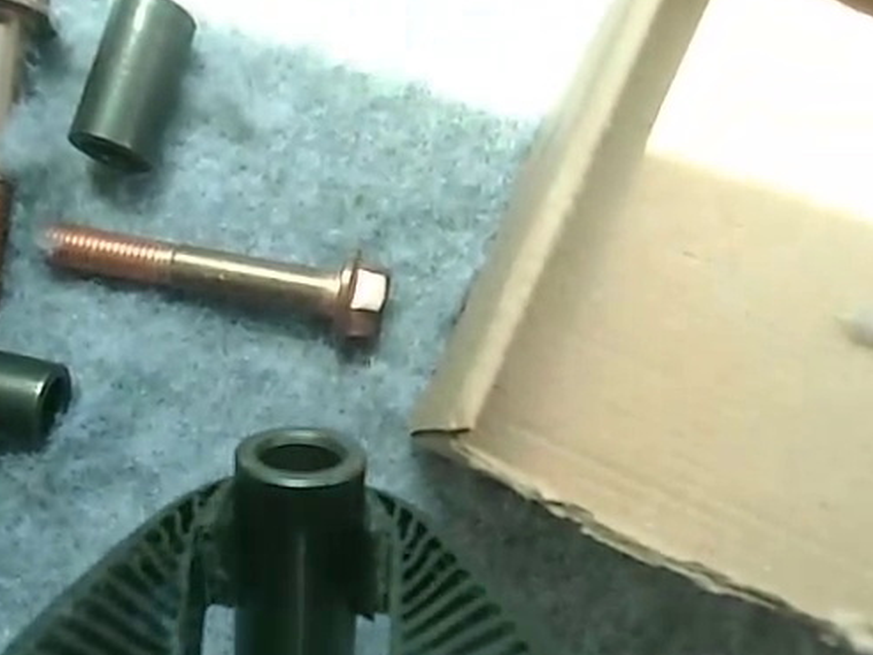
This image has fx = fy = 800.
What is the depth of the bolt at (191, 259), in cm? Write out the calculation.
Real span ≈ 7.3 cm
Opposite edges: (55, 225), (383, 307)
Span in pixels = √((383 − 55)² + (307 − 225)²) = 338 px
Depth = focal length × real span ÷ span in pixels = 800 × 7.3 ÷ 338 = 17.3 cm
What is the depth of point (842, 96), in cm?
18.2
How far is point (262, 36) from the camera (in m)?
0.182
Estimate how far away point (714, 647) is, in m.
0.168
